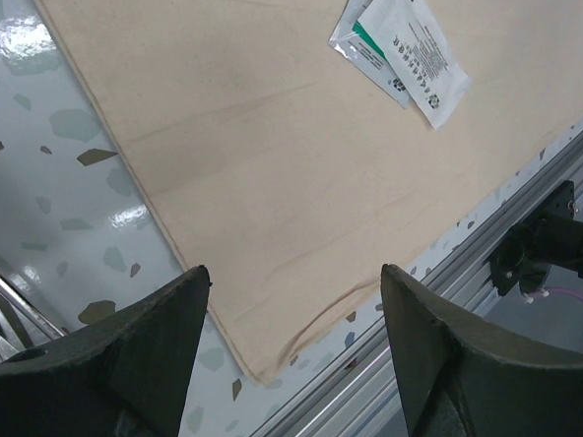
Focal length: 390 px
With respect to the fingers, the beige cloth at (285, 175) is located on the left.
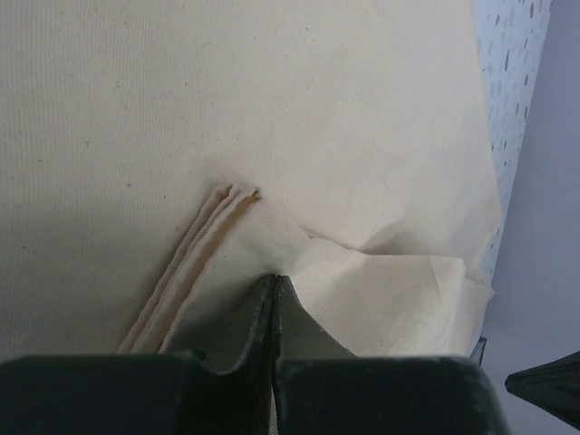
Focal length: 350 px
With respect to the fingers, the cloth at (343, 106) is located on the right.
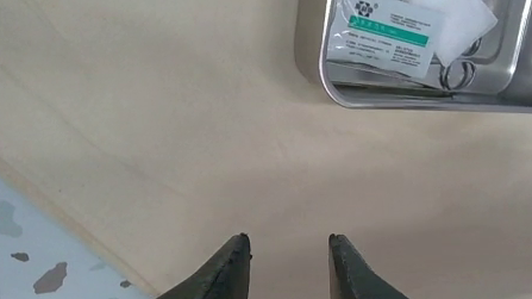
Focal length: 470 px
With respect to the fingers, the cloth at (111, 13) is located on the left.
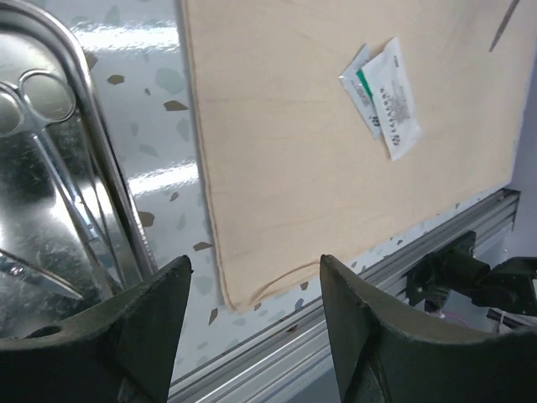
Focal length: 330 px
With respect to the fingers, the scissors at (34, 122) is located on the left.
